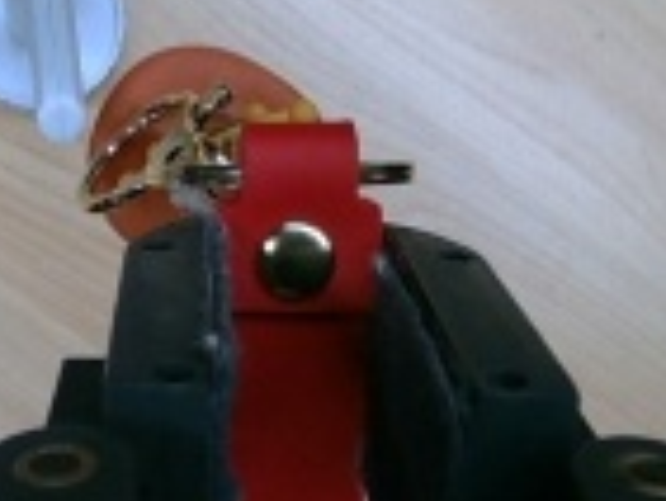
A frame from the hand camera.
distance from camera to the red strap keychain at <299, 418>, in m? ~0.109 m
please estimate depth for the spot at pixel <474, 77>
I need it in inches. ~15.4 in
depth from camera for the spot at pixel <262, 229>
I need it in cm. ~10.0 cm
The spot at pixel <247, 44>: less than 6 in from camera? nope
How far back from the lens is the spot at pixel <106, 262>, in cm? ~35.5 cm
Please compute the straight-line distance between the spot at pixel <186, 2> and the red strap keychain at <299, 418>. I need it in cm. ~27.8 cm
